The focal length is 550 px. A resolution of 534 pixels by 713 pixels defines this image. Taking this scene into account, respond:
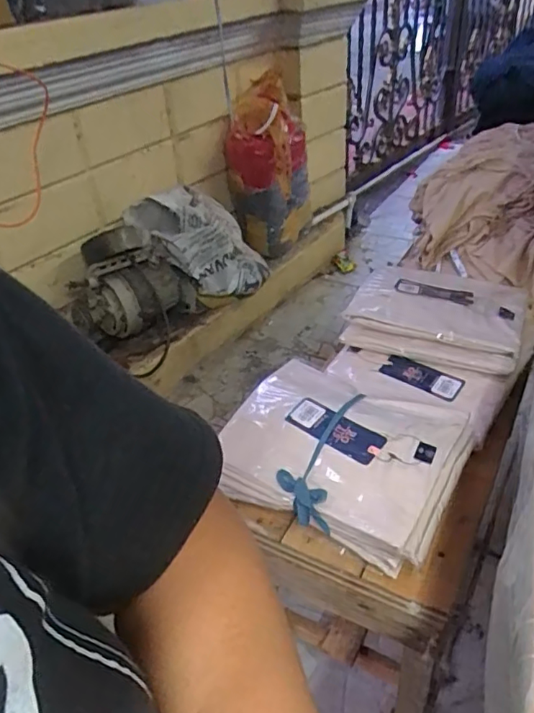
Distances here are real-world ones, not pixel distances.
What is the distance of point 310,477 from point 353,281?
145.4 cm

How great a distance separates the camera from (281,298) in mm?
1871

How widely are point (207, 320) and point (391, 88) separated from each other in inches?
61.71

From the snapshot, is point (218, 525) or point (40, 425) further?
point (218, 525)

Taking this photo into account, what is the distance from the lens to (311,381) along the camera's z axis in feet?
2.44

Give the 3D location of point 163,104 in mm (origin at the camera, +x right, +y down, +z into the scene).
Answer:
(-271, -662, 1439)

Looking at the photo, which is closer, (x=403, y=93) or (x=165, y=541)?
(x=165, y=541)

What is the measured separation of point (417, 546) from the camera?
0.55 metres

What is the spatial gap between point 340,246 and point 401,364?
1.29 metres

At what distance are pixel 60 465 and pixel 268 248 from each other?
1658 mm

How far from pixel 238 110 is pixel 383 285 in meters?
1.02

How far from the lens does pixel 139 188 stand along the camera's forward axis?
1.46 meters

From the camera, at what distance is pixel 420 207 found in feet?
3.70

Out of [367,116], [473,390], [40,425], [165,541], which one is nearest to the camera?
[40,425]

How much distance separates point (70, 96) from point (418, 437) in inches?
42.19

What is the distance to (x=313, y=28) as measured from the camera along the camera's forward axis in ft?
4.98

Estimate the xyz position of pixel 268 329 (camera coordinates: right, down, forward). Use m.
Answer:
(0.003, -0.087, 1.758)

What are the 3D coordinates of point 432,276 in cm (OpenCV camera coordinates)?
(28.4, -13.6, 94.1)

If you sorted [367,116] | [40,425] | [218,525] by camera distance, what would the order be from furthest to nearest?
[367,116]
[218,525]
[40,425]

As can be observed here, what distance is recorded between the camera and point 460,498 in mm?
668

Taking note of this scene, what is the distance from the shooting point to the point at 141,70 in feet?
4.31

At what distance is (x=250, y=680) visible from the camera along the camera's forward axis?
0.23 m

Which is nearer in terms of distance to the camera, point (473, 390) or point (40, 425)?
point (40, 425)
